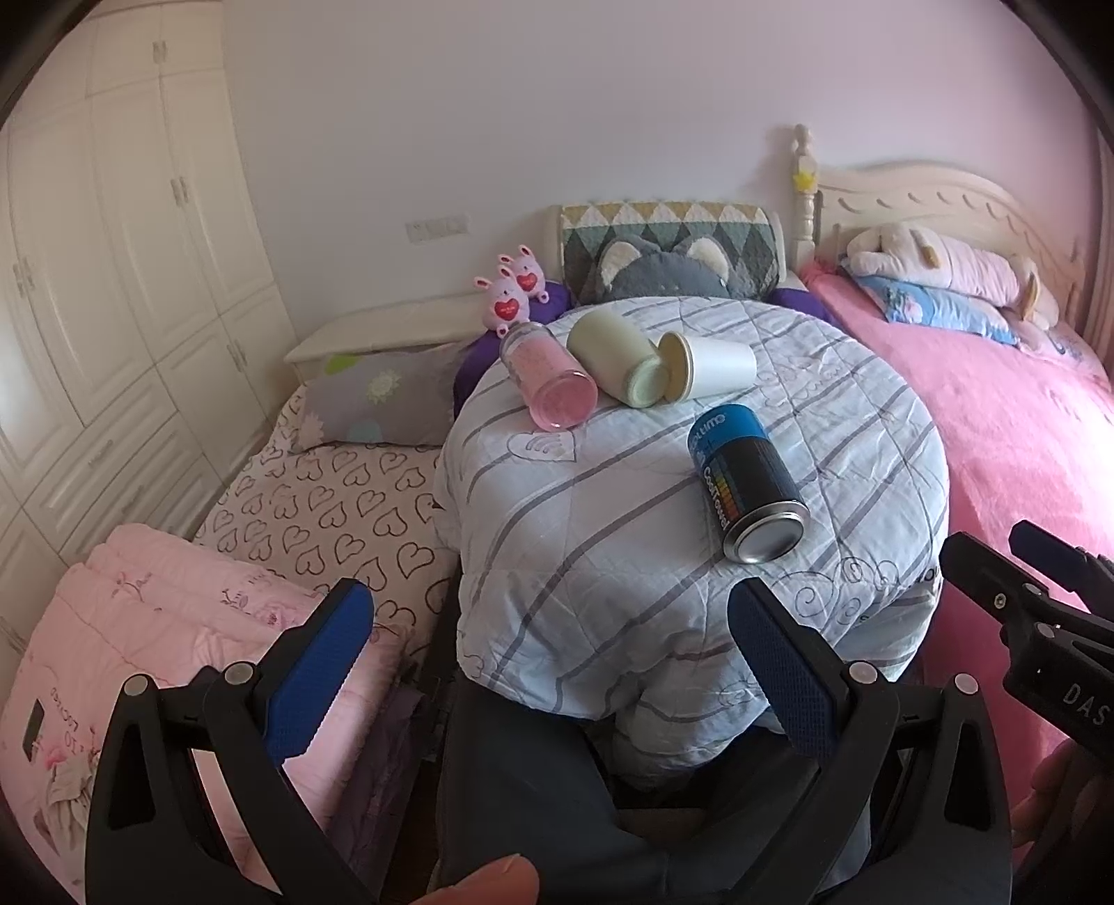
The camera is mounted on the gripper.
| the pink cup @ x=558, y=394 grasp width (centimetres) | 6.0 |
